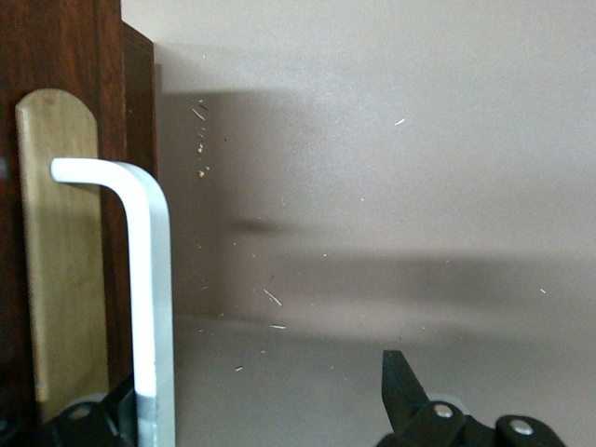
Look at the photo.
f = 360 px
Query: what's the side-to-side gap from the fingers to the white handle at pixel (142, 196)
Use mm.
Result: Around 37 mm left.
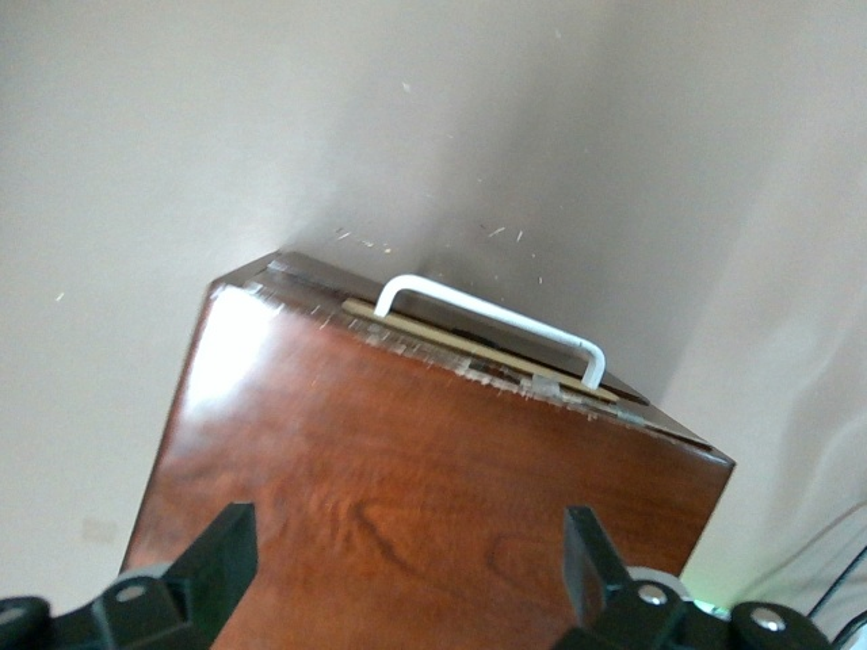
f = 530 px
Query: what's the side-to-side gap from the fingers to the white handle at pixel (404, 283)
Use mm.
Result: Around 11 mm left.
